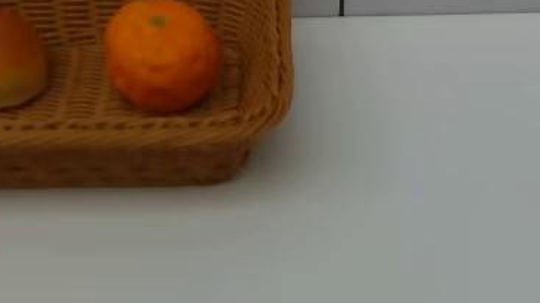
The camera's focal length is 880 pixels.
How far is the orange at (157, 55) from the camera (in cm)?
54.5
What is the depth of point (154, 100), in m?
0.55
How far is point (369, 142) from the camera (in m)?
0.57
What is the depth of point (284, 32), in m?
0.54
